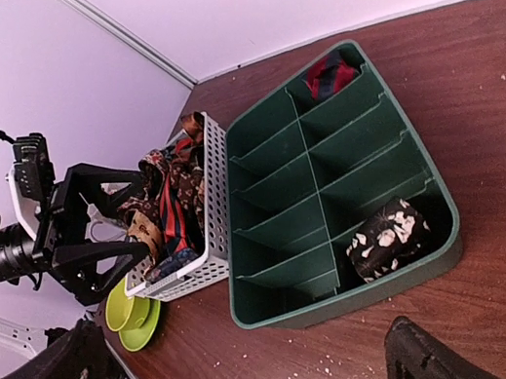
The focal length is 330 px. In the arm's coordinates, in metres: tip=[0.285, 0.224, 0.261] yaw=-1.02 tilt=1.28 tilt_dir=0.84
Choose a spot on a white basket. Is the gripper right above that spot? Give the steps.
White basket: pixel (211, 268)
Where the gripper would land: (434, 362)
Gap right in the image ≈ -0.239 m
Gap up in the image ≈ 0.169 m
Image right, in the arm's axes = (cos(yaw), sin(yaw)) = (cos(-1.02), sin(-1.02)) = (0.523, -0.852)
Image up, in the arm's axes = (-sin(yaw), cos(yaw)) = (0.852, 0.523)
Move = gap right · image right + gap up · image up = -0.239 · (0.523, -0.852) + 0.169 · (0.852, 0.523) = (0.019, 0.292) m
Goal = tip + move = (0.285, 0.224) + (0.019, 0.292) = (0.304, 0.516) m
Length of the move = √(0.019² + 0.292²) = 0.293 m
Lined up (within 0.02 m)? 0.293 ≥ 0.02, so no
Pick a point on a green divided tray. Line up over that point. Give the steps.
Green divided tray: pixel (313, 168)
Where the gripper would land: (434, 362)
Gap right in the image ≈ -0.053 m
Gap up in the image ≈ 0.220 m
Image right, in the arm's axes = (cos(yaw), sin(yaw)) = (cos(-1.02), sin(-1.02)) = (0.523, -0.852)
Image up, in the arm's axes = (-sin(yaw), cos(yaw)) = (0.852, 0.523)
Move = gap right · image right + gap up · image up = -0.053 · (0.523, -0.852) + 0.220 · (0.852, 0.523) = (0.160, 0.160) m
Goal = tip + move = (0.285, 0.224) + (0.160, 0.160) = (0.445, 0.384) m
Length of the move = √(0.160² + 0.160²) = 0.226 m
Lined up to begin with (within 0.02 m)? 0.226 ≥ 0.02, so no
